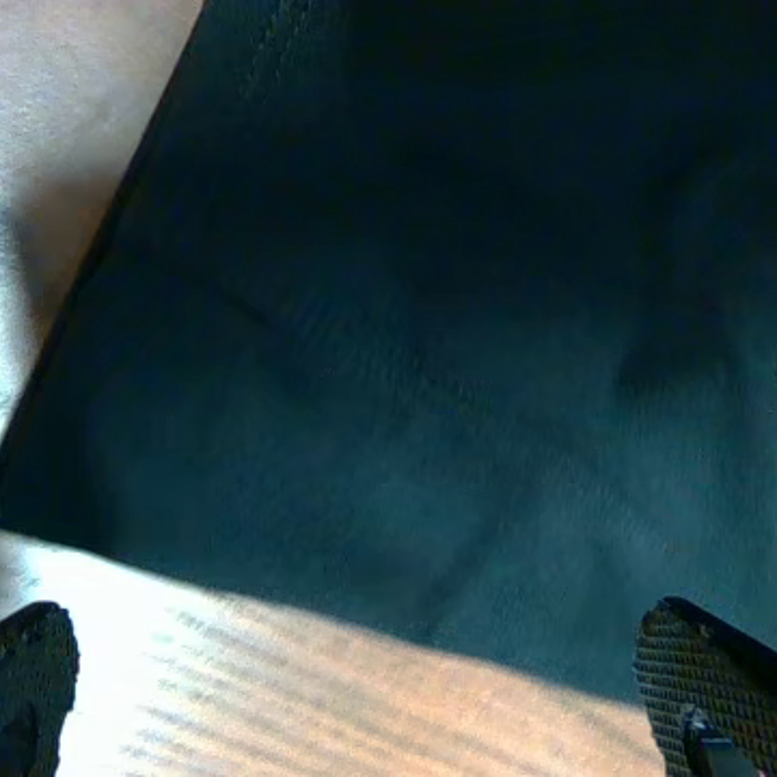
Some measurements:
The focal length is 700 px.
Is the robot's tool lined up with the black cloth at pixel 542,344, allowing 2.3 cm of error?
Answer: no
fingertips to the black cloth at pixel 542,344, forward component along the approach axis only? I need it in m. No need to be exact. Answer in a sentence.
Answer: Looking down the gripper's axis, the fingertips are behind the black cloth at pixel 542,344 by 0.04 m.
